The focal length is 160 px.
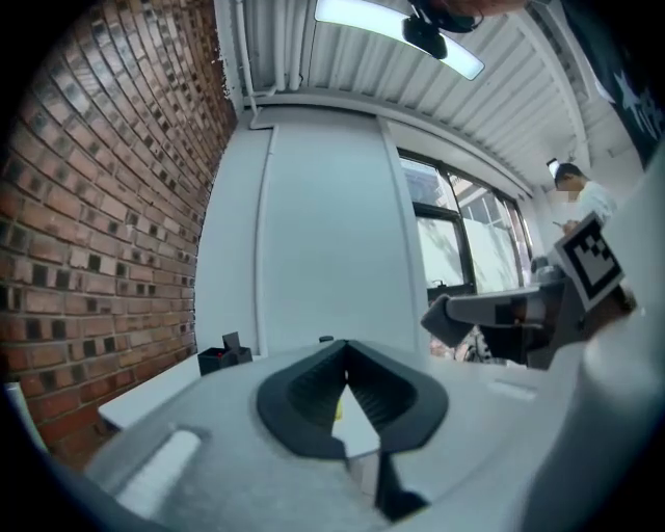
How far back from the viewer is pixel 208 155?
0.667m

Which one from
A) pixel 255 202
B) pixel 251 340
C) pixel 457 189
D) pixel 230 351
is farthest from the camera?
pixel 457 189

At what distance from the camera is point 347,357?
0.323 feet

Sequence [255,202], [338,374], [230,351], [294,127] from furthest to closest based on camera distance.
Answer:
[294,127], [255,202], [230,351], [338,374]

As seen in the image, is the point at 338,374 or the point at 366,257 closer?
the point at 338,374

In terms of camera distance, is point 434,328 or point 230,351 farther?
point 230,351

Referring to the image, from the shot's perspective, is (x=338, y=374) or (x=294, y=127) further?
(x=294, y=127)

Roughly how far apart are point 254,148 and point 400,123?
1.364m

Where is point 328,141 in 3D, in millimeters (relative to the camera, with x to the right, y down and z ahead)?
(-68, -913, 1006)

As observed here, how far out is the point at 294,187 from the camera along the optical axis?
881 mm

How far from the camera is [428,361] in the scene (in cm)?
6.8

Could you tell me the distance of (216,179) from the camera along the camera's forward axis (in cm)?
80.1

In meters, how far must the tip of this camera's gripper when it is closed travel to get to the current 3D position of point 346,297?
0.711

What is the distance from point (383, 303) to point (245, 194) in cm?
102.7

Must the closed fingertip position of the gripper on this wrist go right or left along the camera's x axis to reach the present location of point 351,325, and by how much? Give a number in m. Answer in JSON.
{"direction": "right", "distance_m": 0.064}

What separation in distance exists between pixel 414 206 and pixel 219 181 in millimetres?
1524

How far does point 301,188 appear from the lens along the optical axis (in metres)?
0.888

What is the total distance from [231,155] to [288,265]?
0.923 metres

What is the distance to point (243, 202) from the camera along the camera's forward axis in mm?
806

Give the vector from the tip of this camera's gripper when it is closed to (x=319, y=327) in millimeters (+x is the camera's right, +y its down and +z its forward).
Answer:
(-100, 274, 645)

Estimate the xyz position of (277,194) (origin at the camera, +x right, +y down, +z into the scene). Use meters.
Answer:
(-0.355, -0.406, 0.854)

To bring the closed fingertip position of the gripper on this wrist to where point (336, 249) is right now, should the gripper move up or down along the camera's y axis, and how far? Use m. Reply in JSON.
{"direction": "up", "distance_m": 0.126}

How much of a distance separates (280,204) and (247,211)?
0.191m

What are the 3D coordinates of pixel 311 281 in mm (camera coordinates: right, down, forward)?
(-137, 92, 794)

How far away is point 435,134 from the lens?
4.080 ft

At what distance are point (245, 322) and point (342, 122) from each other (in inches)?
64.85

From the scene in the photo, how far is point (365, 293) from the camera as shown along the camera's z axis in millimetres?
829
